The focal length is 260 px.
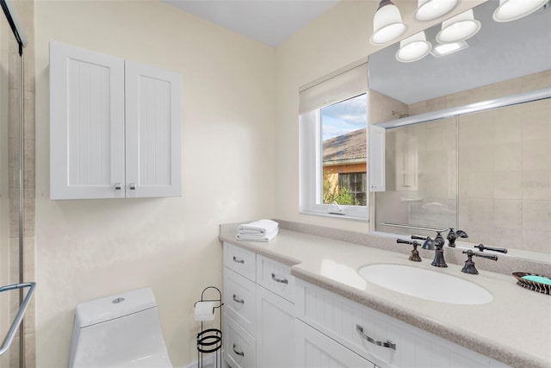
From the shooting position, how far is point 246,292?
5.47 ft

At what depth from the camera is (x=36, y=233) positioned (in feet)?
4.45

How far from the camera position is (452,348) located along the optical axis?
704 mm

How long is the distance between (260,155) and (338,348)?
159 centimetres

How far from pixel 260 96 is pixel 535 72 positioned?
5.71ft

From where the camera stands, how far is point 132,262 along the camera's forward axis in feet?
5.35

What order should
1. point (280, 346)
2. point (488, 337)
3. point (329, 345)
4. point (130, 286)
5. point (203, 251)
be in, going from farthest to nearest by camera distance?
1. point (203, 251)
2. point (130, 286)
3. point (280, 346)
4. point (329, 345)
5. point (488, 337)

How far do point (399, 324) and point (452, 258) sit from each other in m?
0.59

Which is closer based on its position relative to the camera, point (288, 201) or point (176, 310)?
point (176, 310)

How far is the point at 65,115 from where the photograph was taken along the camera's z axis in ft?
4.09

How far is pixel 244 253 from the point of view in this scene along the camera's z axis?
1.72m

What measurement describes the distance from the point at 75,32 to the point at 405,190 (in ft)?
6.84

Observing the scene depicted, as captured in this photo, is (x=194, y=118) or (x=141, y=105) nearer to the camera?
(x=141, y=105)

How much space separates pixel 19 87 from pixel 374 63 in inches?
74.5

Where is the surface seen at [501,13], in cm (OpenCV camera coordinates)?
(92, -70, 105)

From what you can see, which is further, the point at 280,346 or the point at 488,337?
the point at 280,346

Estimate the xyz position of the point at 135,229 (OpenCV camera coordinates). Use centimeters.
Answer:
(-89, 29, 164)

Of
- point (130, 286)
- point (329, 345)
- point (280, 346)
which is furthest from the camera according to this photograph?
point (130, 286)

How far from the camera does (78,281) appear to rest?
1463 millimetres

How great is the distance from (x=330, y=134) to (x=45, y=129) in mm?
1799

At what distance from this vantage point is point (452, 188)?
125 cm

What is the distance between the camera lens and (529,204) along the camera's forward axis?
1027mm

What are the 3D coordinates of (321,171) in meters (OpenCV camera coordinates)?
(0.38, -0.11, 2.13)
